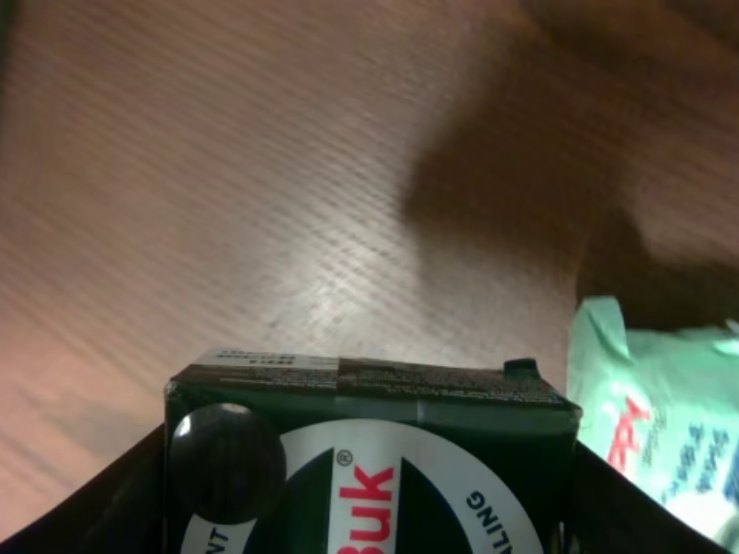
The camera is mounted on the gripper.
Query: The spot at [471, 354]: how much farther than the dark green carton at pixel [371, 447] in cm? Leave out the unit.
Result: 9.1
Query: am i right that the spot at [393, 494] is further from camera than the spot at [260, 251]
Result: no
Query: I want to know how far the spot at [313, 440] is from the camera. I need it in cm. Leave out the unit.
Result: 7.4
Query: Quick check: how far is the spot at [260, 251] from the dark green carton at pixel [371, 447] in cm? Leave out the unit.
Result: 11.1
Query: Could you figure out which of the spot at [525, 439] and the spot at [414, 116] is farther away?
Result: spot at [414, 116]
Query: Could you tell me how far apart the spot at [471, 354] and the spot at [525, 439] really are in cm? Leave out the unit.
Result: 9.2
